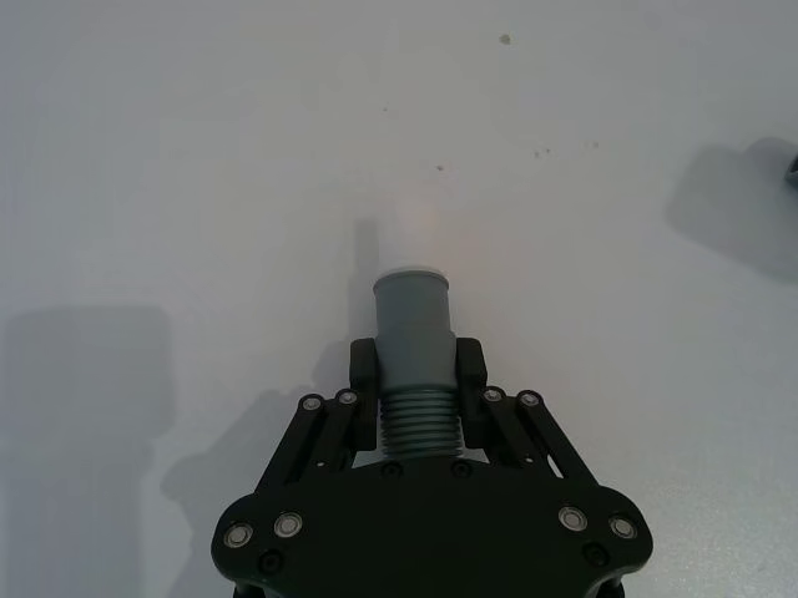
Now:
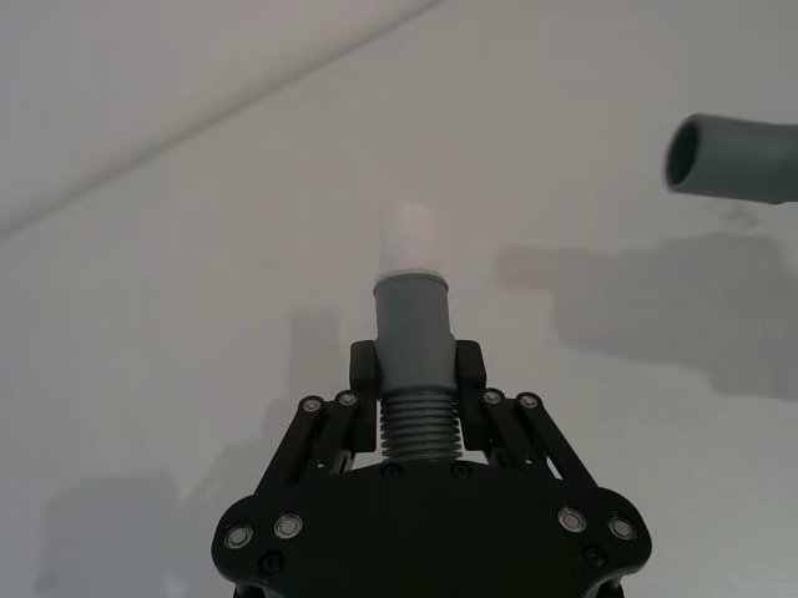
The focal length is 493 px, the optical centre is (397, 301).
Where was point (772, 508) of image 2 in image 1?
out of view
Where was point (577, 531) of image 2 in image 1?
on the gripper
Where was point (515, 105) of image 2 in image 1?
out of view
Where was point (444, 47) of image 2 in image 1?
out of view
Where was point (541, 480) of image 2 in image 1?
on the gripper
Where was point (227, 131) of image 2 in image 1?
out of view
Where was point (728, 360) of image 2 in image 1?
out of view
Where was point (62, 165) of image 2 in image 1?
out of view
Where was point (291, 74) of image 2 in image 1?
out of view
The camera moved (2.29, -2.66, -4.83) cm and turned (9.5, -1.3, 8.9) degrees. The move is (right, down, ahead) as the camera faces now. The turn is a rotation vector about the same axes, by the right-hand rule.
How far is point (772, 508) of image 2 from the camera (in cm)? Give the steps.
Same point in image 1: out of view, so can't triangulate
Depth ~ 22.7 cm
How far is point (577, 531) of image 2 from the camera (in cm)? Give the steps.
Same point in image 1: it moves with the camera, so can't triangulate
Depth ~ 10.2 cm
